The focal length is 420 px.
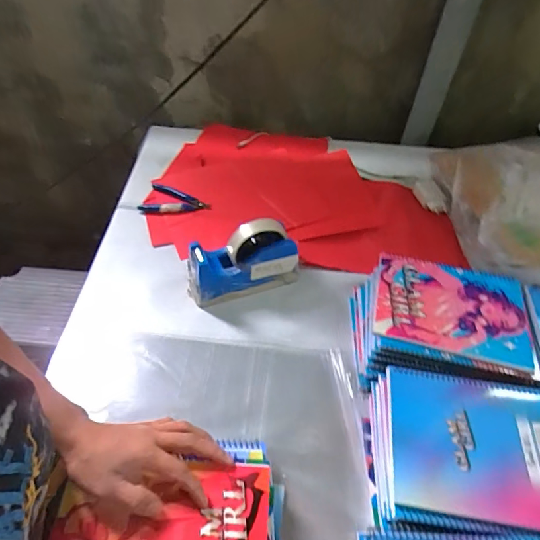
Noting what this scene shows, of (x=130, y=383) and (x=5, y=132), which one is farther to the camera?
(x=5, y=132)

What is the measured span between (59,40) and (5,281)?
60.5cm

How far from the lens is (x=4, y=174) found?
1191mm

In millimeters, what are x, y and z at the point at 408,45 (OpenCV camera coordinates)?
(287, -466, 860)

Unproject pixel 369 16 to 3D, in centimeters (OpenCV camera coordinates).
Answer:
(19.5, -49.6, 81.1)

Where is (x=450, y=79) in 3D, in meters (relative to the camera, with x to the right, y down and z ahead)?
(0.380, -0.401, 0.871)

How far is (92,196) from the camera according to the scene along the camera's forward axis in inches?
48.90

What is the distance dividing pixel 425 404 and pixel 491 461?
8.1 centimetres

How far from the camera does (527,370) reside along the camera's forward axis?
1.663ft

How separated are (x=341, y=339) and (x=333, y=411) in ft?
0.339

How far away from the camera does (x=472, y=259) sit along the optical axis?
712 millimetres

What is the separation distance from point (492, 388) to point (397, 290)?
6.48 inches

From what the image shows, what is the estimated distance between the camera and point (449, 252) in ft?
2.367

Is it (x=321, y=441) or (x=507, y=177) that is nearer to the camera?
(x=321, y=441)

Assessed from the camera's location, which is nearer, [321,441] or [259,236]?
[321,441]

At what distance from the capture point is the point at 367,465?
1.590 ft

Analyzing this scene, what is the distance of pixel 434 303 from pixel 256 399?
0.271 meters

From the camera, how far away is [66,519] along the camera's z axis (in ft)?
1.271

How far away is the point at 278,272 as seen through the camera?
620mm

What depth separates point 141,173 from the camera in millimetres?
792

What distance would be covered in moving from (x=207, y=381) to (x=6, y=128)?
0.952 m

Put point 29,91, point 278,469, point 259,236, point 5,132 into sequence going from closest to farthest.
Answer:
point 278,469 < point 259,236 < point 29,91 < point 5,132

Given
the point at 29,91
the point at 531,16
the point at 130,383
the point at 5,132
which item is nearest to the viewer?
the point at 130,383
